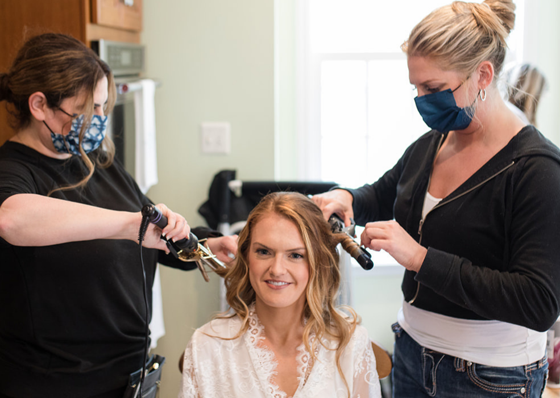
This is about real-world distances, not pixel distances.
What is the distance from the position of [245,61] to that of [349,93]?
2.01 ft

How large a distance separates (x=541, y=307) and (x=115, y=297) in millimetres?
897

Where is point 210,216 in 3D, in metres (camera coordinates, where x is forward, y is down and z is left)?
(2.89, 0.07, 0.29)

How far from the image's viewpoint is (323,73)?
10.7 ft

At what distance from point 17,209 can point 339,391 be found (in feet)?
2.53

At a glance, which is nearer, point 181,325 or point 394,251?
point 394,251

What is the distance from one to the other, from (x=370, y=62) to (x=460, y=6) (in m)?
1.86

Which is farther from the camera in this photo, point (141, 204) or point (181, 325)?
point (181, 325)

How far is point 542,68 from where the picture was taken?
128 inches

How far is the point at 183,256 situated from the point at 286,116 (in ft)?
6.20

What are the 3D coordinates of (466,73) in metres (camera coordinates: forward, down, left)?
(1.40, -0.25, -0.38)

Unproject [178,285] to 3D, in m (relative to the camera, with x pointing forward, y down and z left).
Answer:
(3.05, 0.38, 0.44)

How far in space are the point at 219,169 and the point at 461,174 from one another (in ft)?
5.30

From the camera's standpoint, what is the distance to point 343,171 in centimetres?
335

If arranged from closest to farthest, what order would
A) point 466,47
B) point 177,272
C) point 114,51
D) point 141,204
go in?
1. point 466,47
2. point 141,204
3. point 114,51
4. point 177,272

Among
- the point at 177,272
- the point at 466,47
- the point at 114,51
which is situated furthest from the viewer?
the point at 177,272

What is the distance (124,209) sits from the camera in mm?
1675

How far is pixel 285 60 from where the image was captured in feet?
10.6

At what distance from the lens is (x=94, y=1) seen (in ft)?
7.34

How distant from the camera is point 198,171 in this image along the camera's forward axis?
2.97 metres

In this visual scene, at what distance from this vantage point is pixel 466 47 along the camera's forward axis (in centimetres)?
138

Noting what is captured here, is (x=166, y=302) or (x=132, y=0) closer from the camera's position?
(x=132, y=0)

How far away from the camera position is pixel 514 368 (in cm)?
145
